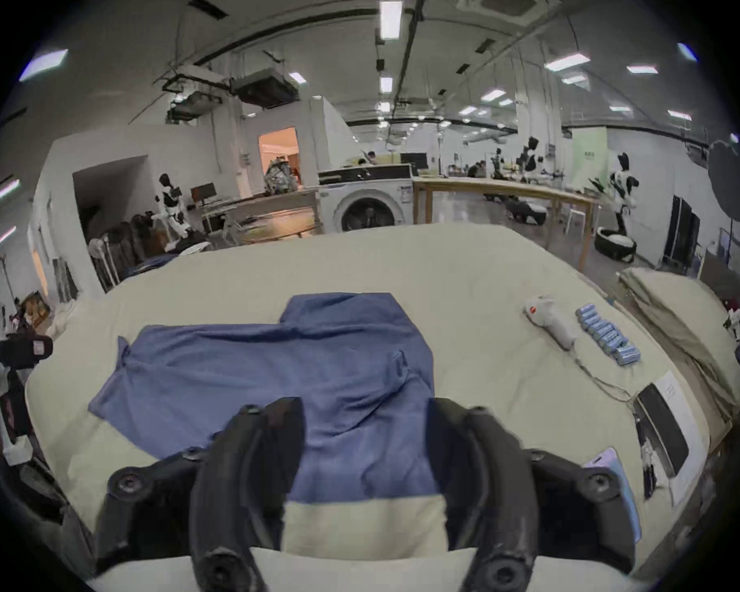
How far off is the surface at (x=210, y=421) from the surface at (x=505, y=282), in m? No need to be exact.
0.64
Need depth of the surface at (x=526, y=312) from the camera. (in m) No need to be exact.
0.38
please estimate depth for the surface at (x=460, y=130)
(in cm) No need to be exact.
603
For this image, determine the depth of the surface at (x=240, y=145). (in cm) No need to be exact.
479
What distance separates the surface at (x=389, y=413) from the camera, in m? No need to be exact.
0.24
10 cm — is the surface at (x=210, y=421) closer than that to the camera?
nope
